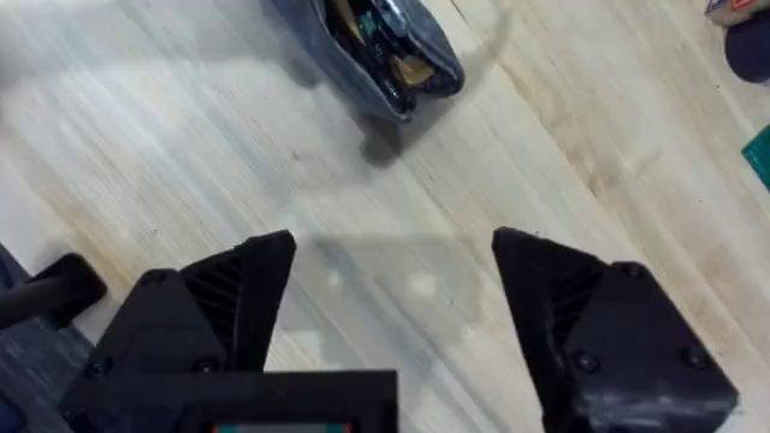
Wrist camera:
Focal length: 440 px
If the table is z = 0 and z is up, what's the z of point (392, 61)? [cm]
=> ~3.4 cm
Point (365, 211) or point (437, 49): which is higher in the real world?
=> Point (437, 49)
